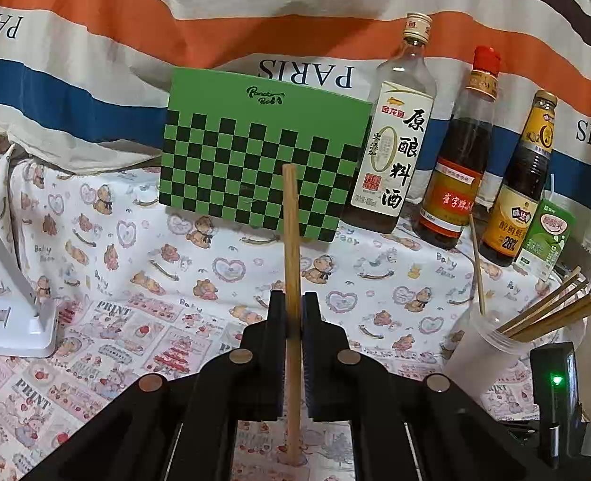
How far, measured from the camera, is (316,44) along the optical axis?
298mm

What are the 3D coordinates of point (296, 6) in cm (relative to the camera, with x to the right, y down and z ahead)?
(0.3, -24.5, 23.4)

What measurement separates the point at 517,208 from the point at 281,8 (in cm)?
36.1

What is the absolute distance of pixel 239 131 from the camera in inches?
8.84

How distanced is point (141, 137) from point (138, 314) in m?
0.213

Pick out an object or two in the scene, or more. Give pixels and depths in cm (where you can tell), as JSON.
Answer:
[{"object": "wooden chopstick", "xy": [291, 240], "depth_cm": 11.9}, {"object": "small green carton", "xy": [544, 240]}, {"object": "green checkered box", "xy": [257, 155], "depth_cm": 23.4}]

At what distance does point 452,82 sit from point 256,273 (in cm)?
31.3

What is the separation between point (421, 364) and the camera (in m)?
0.337

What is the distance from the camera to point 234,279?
1.024 ft

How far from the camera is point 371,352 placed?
344mm

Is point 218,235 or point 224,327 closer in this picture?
point 218,235

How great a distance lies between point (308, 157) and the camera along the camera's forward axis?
0.233 metres

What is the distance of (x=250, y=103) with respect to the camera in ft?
0.701

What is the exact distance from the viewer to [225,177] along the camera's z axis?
244mm

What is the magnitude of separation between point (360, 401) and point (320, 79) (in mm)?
360

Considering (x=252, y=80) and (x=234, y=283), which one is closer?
(x=252, y=80)

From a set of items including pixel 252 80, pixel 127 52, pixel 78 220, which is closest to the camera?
pixel 252 80

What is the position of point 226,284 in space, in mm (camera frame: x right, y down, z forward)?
(-76, 49, 315)
